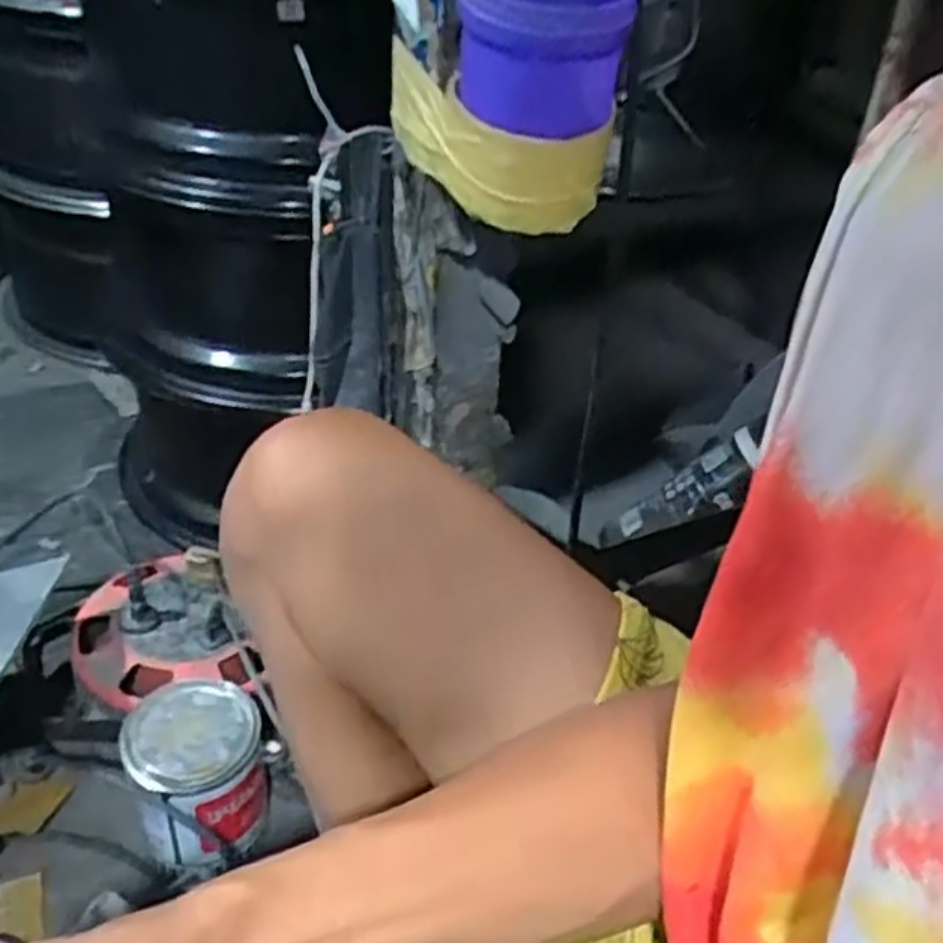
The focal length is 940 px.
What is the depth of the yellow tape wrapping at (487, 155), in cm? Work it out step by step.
Edges: (390, 111), (602, 176)
True size ≈ 11.4 cm
Size in pixels = √((602 − 390)² + (176 − 111)²) = 222 px
Distance = focal length × true size / size in pixels = 940 × 11.4 / 222 = 48.3 cm
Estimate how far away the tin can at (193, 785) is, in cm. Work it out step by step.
Edges: (193, 680), (193, 868)
True size ≈ 15.0 cm
Size in pixels = 868 − 680 = 188 px
Distance = focal length × true size / size in pixels = 940 × 15.0 / 188 = 75.0 cm
